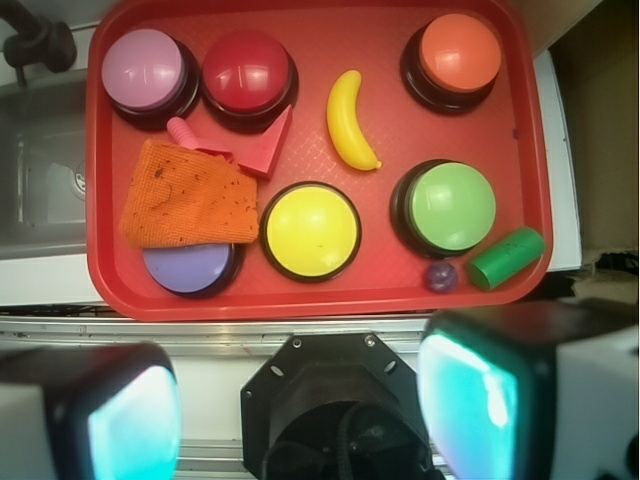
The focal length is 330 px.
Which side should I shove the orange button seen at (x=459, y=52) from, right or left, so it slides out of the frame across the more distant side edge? right
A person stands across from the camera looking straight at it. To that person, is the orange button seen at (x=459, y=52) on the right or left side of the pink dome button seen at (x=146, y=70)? left
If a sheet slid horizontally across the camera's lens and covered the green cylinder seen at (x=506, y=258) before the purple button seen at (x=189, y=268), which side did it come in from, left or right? right
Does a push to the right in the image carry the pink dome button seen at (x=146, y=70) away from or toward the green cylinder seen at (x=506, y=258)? toward
